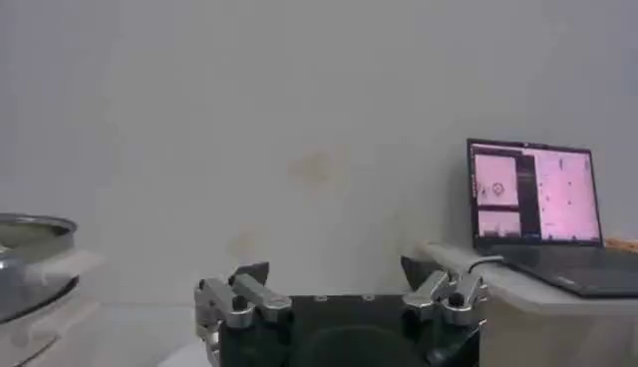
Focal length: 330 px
What is the distance between the camera and pixel (318, 16)? No need to be exact.
Answer: I'd say 0.73 meters.
Estimate depth: pixel (231, 74). No need to be exact.
Answer: Approximately 0.70 meters.
I want to know how far pixel (461, 233) is from the camera. No need to be exact.
Answer: Around 0.82 meters.
Between pixel (318, 16) and pixel (174, 147), how far is it? No need to be exact.
Answer: Straight line: 0.43 meters.
Out of pixel (68, 294) and pixel (409, 195), which one is the farther away?
Answer: It would be pixel (409, 195).
